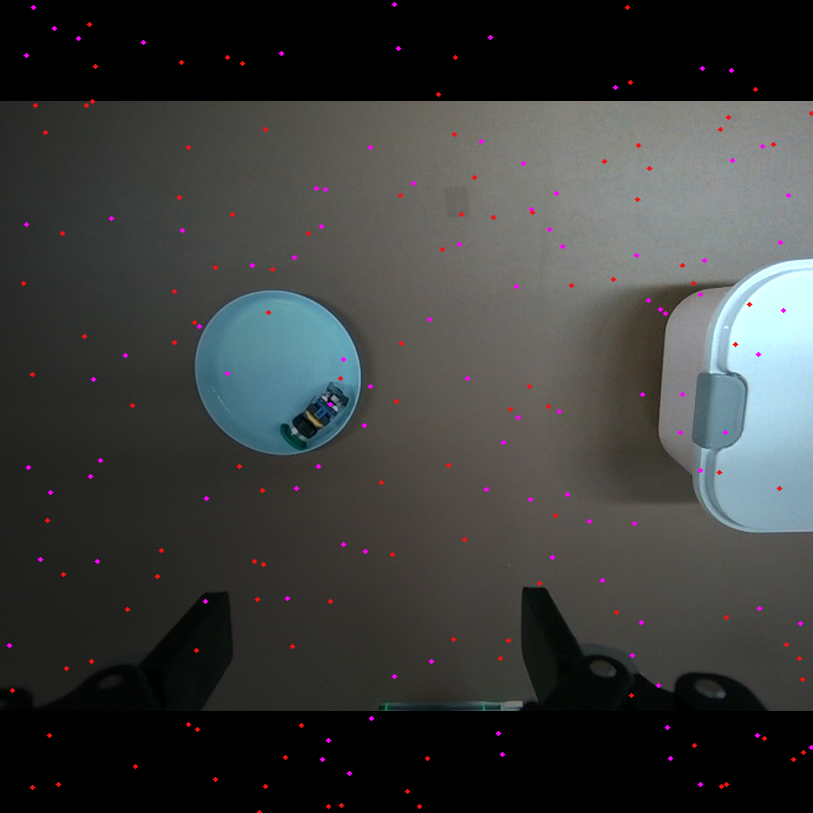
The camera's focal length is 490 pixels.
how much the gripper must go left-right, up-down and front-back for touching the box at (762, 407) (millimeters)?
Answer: 303 to the right; 44 up; 248 forward
